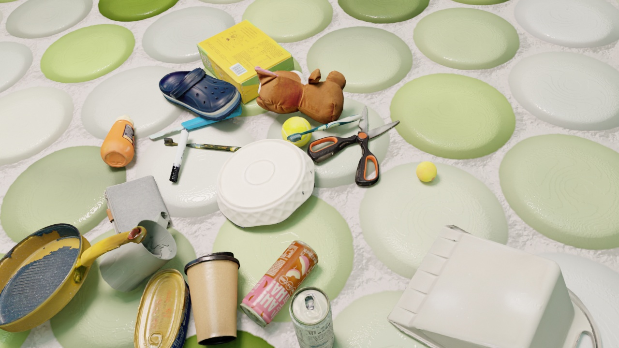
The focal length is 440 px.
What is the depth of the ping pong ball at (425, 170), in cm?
87.3
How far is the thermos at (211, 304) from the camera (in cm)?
72.8
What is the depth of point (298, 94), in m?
0.903
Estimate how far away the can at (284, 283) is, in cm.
74.5
